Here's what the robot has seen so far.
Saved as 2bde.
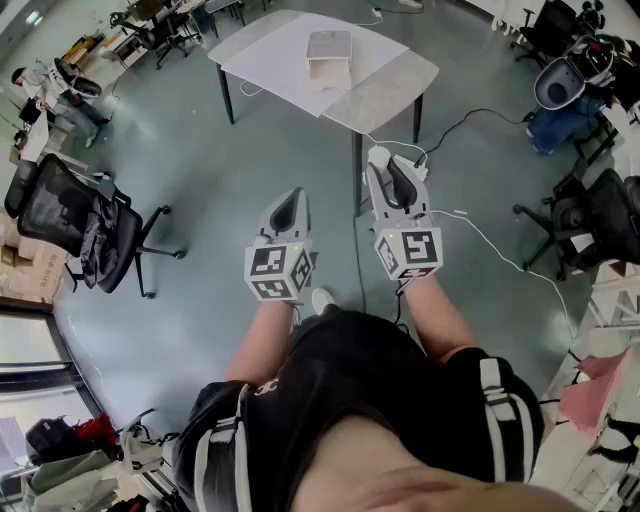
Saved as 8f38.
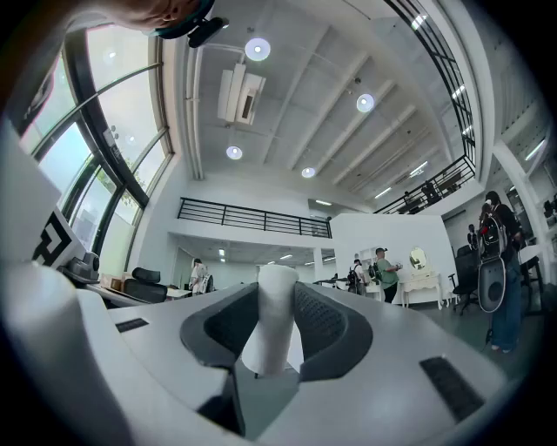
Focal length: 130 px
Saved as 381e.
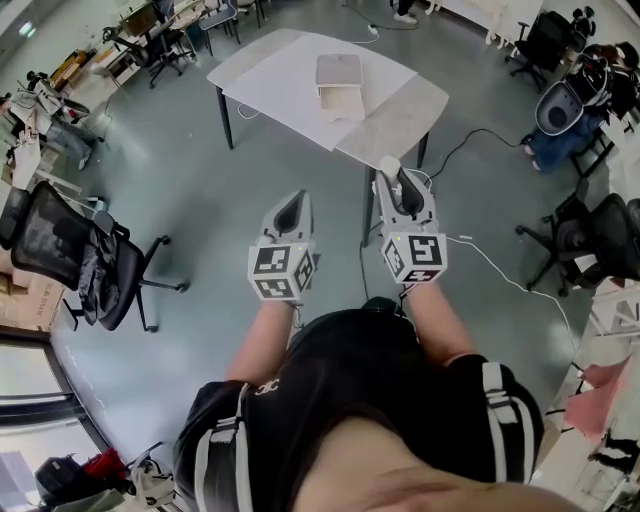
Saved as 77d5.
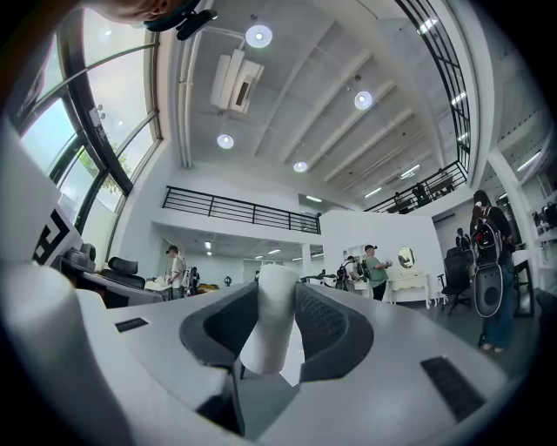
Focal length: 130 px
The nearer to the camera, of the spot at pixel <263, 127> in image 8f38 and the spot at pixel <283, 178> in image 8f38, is the spot at pixel <263, 127> in image 8f38.
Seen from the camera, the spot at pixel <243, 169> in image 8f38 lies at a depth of 5.4 metres.
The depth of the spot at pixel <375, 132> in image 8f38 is 4.1 metres.
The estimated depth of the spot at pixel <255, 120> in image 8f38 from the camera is 3.9 metres.
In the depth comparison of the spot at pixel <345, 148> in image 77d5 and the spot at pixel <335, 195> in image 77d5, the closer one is the spot at pixel <345, 148> in image 77d5.
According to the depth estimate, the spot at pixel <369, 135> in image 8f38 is 4.3 metres from the camera.
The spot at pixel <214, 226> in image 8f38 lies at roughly 4.0 metres from the camera.
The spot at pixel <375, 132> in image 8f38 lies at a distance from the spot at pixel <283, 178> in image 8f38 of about 4.6 metres.
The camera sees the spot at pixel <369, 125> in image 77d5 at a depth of 4.0 metres.
